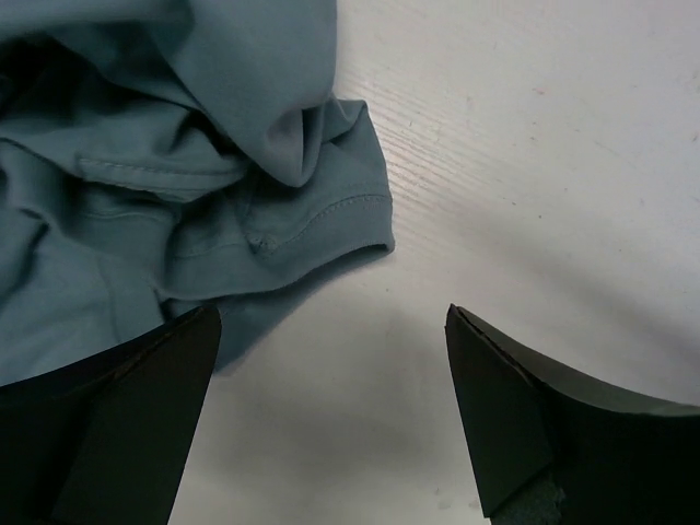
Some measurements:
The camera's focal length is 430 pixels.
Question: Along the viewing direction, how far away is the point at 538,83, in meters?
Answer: It's about 0.195 meters away.

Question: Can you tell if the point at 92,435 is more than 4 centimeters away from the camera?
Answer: yes

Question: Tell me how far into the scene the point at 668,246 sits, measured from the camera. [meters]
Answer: That's 0.201 meters.

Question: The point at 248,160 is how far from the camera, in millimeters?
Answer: Roughly 157 millimeters.

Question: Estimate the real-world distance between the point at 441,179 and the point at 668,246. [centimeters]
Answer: Just about 11.3 centimeters.

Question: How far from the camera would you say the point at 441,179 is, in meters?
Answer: The camera is 0.198 meters from the point at 441,179.

